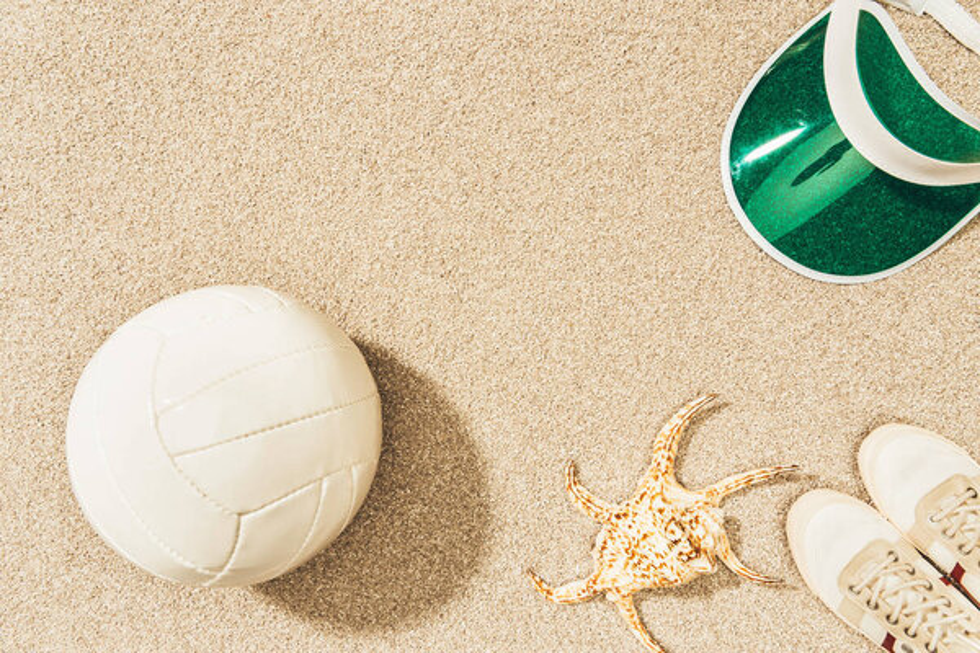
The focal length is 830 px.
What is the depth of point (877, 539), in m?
0.707
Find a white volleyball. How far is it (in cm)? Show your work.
Location: (224, 436)
Opposite edges: (77, 495), (371, 377)
Apparent span = sqrt((371 - 77)^2 + (495 - 377)^2) = 317 px
True span: about 21.0 cm
Distance = focal length * true span / apparent span = 830 * 21.0 / 317 = 55.0 cm
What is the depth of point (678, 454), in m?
0.714
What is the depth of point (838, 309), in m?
0.712
